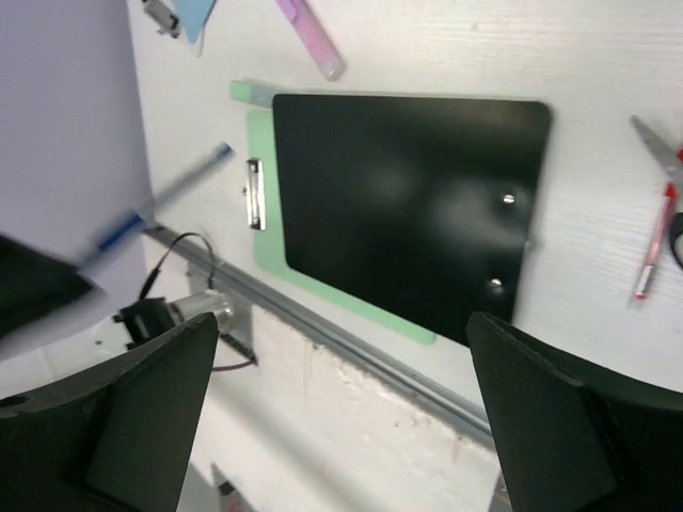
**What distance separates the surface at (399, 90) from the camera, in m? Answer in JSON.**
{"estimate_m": 0.380}

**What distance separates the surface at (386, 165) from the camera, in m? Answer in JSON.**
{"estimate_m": 0.406}

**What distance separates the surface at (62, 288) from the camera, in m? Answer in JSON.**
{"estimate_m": 0.205}

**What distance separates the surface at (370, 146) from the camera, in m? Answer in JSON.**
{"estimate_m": 0.414}

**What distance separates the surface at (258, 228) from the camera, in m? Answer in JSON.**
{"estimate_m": 0.586}

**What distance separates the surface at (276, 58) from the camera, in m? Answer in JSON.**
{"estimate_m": 0.478}

